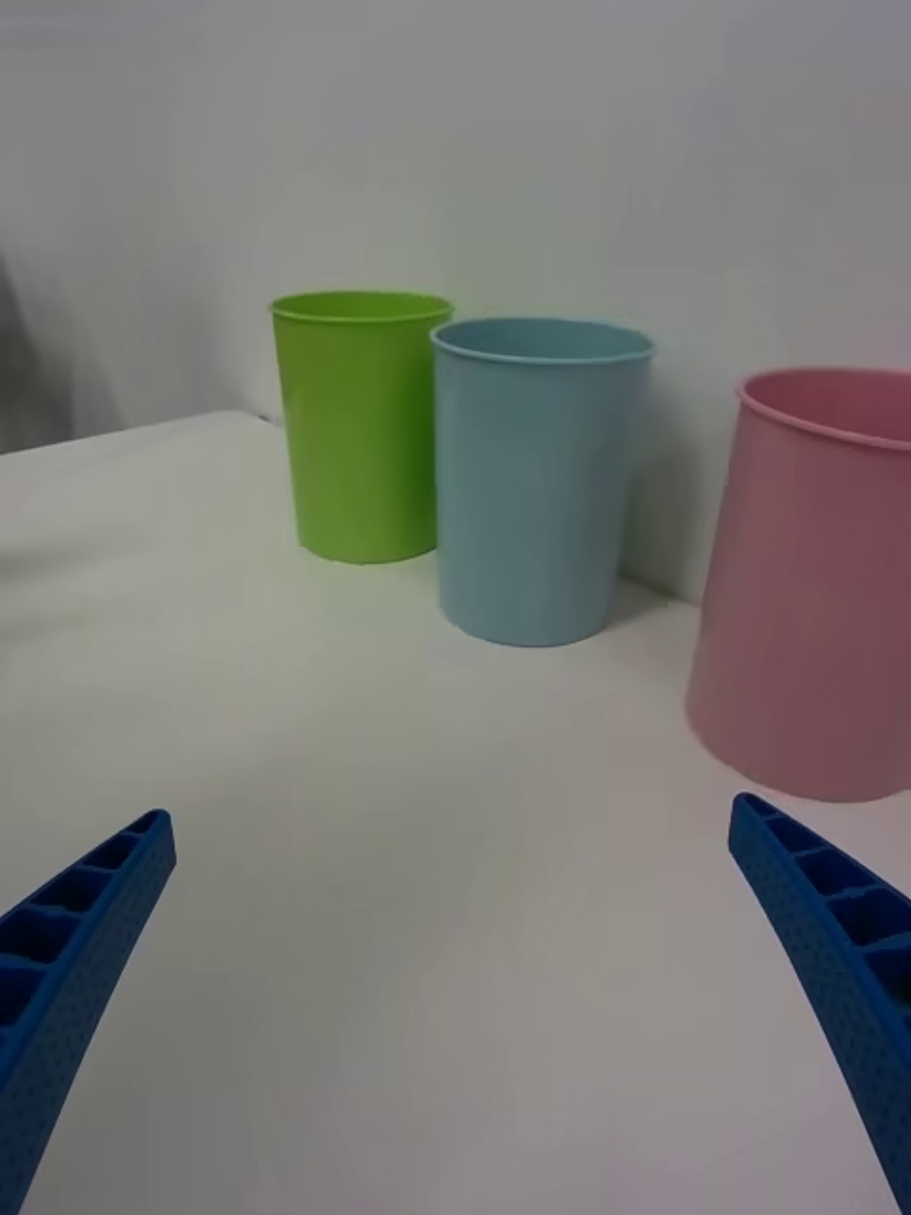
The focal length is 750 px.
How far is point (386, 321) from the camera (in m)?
0.592
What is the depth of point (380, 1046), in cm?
31.6
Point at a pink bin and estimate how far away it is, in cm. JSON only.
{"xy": [817, 589], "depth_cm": 38.9}
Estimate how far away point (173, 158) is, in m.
1.032
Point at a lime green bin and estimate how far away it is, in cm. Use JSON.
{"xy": [361, 428], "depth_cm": 63.7}
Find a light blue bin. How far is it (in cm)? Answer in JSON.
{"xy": [538, 483], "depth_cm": 51.7}
